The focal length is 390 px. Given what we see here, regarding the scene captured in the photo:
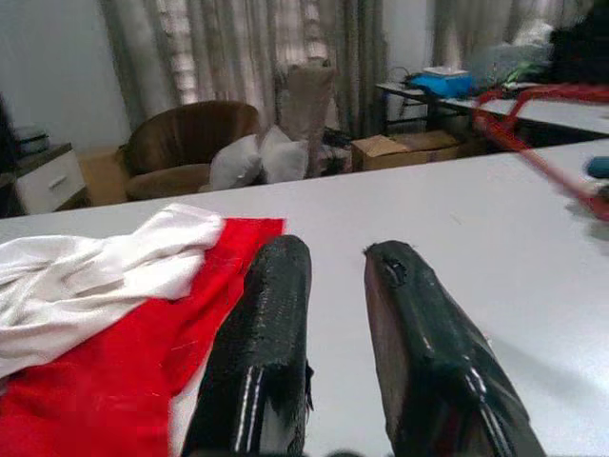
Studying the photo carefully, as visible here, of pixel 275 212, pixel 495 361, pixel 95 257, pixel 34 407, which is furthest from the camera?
pixel 275 212

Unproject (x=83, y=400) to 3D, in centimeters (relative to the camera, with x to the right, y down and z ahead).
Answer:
(-14.4, 10.8, 24.4)

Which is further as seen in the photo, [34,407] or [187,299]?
[187,299]

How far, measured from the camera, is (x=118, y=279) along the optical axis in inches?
13.75

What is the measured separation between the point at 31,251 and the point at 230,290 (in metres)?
0.183

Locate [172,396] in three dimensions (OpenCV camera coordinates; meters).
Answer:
(-0.102, 0.125, 0.289)

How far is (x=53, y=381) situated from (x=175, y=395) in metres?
0.082

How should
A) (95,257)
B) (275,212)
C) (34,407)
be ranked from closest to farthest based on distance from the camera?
(34,407)
(95,257)
(275,212)

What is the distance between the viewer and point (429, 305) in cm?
6.8

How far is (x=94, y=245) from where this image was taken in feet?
1.199

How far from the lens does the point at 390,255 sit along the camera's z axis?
0.084m

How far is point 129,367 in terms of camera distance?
280mm

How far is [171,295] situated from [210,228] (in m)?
0.112

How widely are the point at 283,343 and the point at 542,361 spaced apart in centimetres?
30.6

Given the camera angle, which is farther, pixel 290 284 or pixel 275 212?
pixel 275 212

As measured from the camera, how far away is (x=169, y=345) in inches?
12.61

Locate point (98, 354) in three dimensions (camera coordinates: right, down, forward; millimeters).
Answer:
(-155, 92, 284)

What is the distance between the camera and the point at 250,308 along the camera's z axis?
68 mm

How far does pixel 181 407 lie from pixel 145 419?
0.040 meters

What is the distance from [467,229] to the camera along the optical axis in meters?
0.493

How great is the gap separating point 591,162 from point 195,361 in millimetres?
571

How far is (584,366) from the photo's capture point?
11.21 inches

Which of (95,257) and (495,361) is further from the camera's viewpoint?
(95,257)
